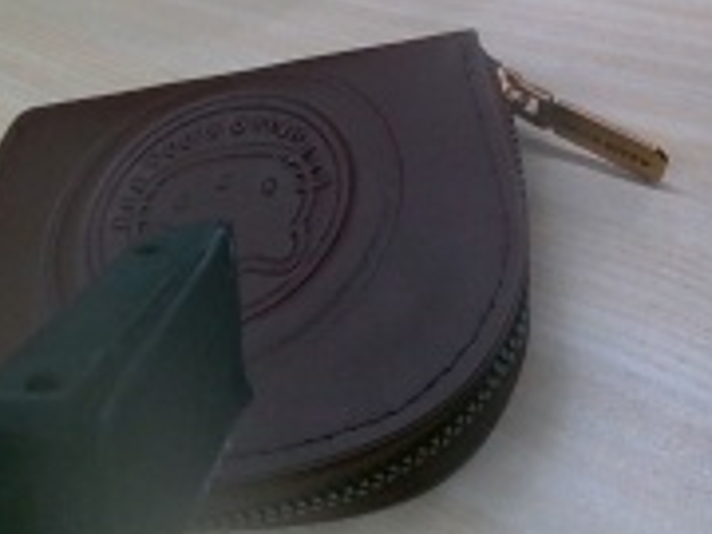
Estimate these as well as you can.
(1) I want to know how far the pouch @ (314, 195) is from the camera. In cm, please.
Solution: 15.0
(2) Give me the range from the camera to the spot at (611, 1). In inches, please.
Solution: 7.3
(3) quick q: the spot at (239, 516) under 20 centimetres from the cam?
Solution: Yes
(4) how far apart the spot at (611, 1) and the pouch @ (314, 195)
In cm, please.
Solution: 8.8
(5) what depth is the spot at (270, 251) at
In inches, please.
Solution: 5.8
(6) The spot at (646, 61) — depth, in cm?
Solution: 17.5
